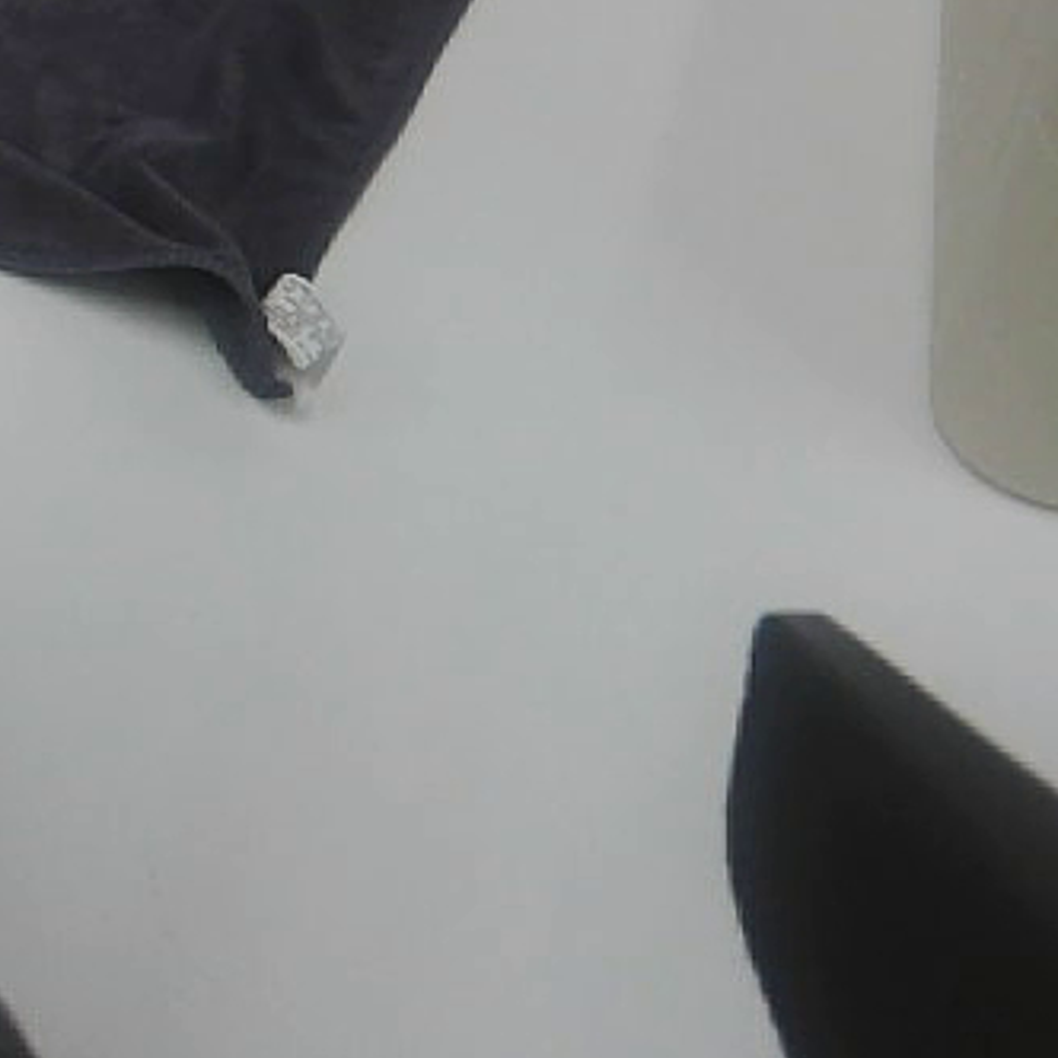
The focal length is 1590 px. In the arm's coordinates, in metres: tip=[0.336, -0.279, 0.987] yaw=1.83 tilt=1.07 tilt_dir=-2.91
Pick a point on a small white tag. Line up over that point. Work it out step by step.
Small white tag: pixel (301, 323)
Spot straight below the gripper: below the picture
Gap right in the picture ~ 0.005 m
Gap up in the picture ~ 0.242 m
Picture right, in the arm's axes = (cos(yaw), sin(yaw)) = (cos(1.83), sin(1.83)) = (-0.256, 0.967)
Picture up, in the arm's axes = (-sin(yaw), cos(yaw)) = (-0.967, -0.256)
Move = gap right * picture right + gap up * picture up = 0.005 * (-0.256, 0.967) + 0.242 * (-0.967, -0.256) = (-0.235, -0.057) m
Target = tip + move = (0.336, -0.279) + (-0.235, -0.057) = (0.101, -0.336) m
Length of the move = sqrt((-0.235)**2 + (-0.057)**2) = 0.242 m
Already lined up (within 0.02 m)? 0.242 >= 0.02, so no
